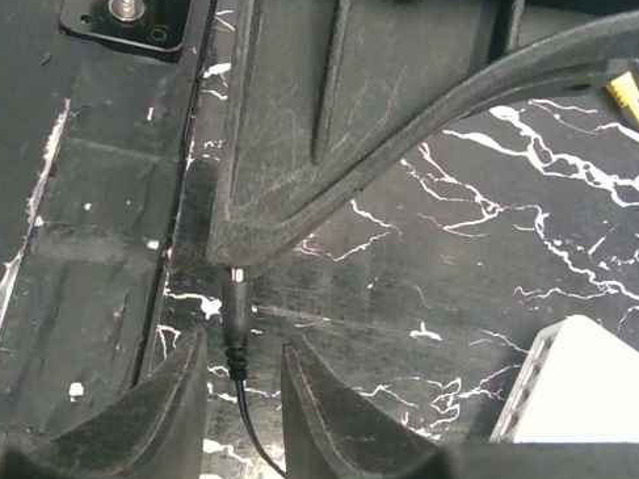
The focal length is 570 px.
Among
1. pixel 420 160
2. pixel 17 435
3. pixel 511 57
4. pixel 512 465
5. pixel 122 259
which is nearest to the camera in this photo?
pixel 512 465

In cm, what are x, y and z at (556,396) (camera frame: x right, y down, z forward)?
(10.8, 7.3, 27.1)

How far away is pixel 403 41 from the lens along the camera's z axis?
0.141 m

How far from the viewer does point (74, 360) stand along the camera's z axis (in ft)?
0.782

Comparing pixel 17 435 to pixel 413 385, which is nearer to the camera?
pixel 17 435

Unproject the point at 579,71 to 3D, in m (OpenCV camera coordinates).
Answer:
(0.066, -0.043, 0.156)

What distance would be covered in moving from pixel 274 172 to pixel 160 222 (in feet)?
0.501

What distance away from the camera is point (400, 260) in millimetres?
306

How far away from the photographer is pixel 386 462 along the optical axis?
70 millimetres

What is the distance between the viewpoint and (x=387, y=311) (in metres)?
0.291

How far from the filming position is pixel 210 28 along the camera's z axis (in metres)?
0.335

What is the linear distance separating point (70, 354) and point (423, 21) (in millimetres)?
195

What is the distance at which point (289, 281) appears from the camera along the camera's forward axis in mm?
282

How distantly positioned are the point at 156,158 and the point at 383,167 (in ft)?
0.602

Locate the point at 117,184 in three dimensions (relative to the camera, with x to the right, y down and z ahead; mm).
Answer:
(-102, -28, 280)

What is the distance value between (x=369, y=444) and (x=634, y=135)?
38.4cm

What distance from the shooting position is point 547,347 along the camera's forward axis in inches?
11.75

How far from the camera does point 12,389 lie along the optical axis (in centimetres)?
22.5

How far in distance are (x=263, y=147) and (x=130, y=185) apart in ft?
0.533

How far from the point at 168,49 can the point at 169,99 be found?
0.098 feet

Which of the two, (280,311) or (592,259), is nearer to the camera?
(280,311)

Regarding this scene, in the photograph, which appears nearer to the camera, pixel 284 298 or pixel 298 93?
pixel 298 93

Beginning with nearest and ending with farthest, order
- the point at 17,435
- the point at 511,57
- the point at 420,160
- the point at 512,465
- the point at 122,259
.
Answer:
the point at 512,465 < the point at 511,57 < the point at 17,435 < the point at 122,259 < the point at 420,160
